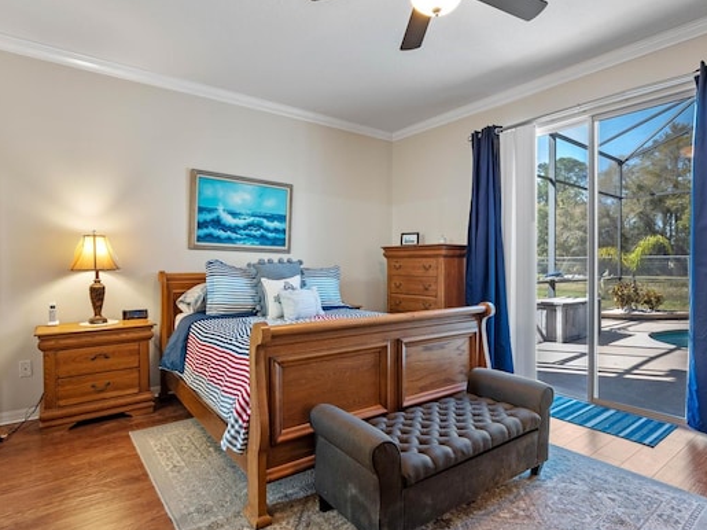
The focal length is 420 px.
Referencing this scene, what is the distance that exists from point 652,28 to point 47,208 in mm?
4471

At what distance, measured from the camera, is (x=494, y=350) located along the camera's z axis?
12.2 feet

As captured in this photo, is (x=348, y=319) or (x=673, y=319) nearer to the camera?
(x=348, y=319)

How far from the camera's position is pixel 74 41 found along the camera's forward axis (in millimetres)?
3030

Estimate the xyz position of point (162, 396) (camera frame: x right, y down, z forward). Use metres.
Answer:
(-1.60, 1.10, 3.50)

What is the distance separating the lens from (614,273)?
3355 millimetres

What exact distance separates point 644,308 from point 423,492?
2.68 metres

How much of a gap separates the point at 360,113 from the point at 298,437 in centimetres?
348

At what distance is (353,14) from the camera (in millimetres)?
2640

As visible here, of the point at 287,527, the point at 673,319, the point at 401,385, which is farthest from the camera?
the point at 673,319

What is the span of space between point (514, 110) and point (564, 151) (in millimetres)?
615

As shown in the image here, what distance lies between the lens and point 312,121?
14.7 ft

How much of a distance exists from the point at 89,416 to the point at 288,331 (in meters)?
2.06

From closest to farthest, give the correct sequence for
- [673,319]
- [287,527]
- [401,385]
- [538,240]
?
[287,527], [401,385], [673,319], [538,240]

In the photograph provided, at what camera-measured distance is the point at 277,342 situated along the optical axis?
1.88 meters

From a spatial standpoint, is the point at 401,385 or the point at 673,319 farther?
the point at 673,319

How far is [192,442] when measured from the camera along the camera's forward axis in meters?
2.67

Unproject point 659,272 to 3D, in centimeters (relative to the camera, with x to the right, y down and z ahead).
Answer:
(235, 6, 316)

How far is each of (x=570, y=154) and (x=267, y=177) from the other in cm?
289

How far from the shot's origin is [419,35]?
2142mm

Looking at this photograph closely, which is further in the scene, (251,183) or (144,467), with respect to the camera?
(251,183)

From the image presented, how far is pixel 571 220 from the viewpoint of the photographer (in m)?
3.69

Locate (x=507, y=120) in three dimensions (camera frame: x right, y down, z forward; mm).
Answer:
(1442, -1359, 3884)
